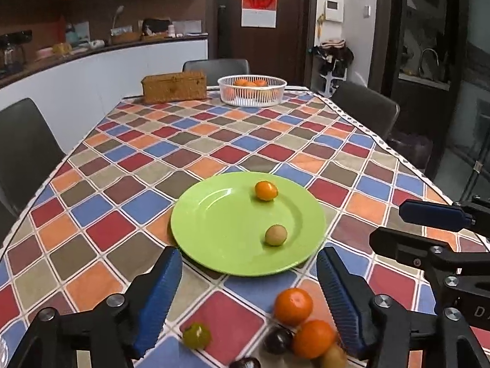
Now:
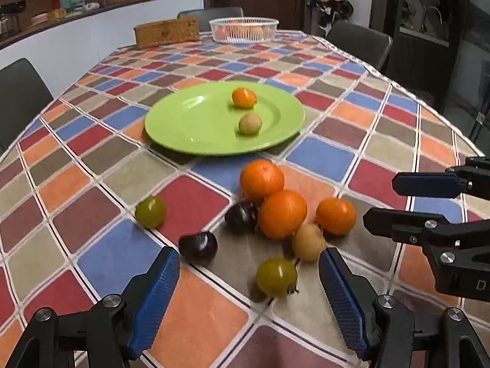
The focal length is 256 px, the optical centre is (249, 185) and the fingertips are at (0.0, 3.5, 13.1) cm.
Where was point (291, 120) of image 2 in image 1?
[314, 231]
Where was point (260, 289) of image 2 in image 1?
out of view
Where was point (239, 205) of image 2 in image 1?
[276, 332]
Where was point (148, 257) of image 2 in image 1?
out of view
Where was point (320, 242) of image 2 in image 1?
[344, 362]
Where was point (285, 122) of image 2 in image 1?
[308, 233]
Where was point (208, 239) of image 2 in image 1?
[254, 364]
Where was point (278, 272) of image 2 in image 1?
out of view
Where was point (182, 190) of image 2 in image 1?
[219, 308]
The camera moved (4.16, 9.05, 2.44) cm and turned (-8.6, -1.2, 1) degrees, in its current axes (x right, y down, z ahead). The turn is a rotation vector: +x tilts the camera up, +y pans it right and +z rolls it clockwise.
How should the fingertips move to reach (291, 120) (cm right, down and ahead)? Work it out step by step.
In image 1: (314, 231)
Lens distortion: small
Without the rotation = (314, 231) rotated by (8.6, 1.2, -1) degrees = (319, 191)
Parallax in y = 191 - 120 = 71 px
Pixels from centre = 191 - 185 = 6 px
Depth = (focal length · move down - pixels from centre · move ahead) / parallax = (256 · 9.05 - 6 · 2.44) / 71 = (2316.8 - 14.64) / 71 = 2302.16 / 71 = 32.4 cm
Right of the camera ≈ 5.5 cm
Down from the camera ≈ -8.5 cm
From the fingertips = (right, down, depth) - fingertips = (5.5, -8.5, 32.4) - (0.0, 3.5, 13.1) = (5.5, -12.0, 19.3) cm
Between the fingers? no
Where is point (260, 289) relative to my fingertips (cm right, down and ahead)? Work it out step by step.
In image 1: out of view, so can't triangulate
Depth ≈ 16.0 cm
Right of the camera ≈ 0.8 cm
Down from the camera ≈ 6.9 cm
From the fingertips = (right, down, depth) - fingertips = (0.8, 6.9, 16.0) - (0.0, 3.5, 13.1) = (0.8, 3.4, 2.9) cm
Between the fingers? no
